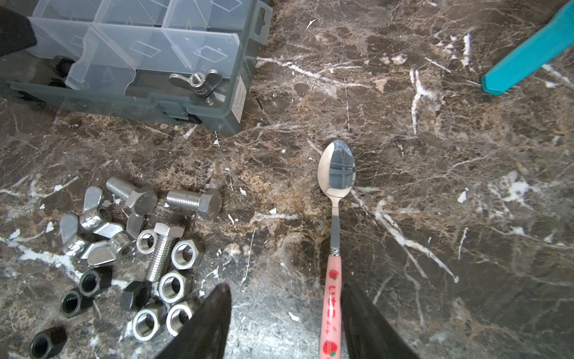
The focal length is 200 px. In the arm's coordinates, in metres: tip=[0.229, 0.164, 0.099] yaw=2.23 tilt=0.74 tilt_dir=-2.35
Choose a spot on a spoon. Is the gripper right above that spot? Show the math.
Spoon: pixel (335, 171)
Going straight down, the gripper lands at: (297, 265)
Offset right in the image ~ 0.036 m
Offset up in the image ~ 0.074 m
Image right, in the arm's axes = (cos(yaw), sin(yaw)) = (cos(2.23), sin(2.23)) = (-0.612, 0.790)
Image up, in the arm's axes = (-sin(yaw), cos(yaw)) = (-0.790, -0.612)
Move = offset right * image right + offset up * image up = 0.036 * (-0.612, 0.790) + 0.074 * (-0.790, -0.612) = (-0.080, -0.017) m
Target = tip + move = (0.229, 0.164) + (-0.080, -0.017) = (0.149, 0.147) m
Distance to move = sqrt((-0.080)**2 + (-0.017)**2) = 0.082 m
Lined up (within 0.02 m)? 0.082 >= 0.02, so no
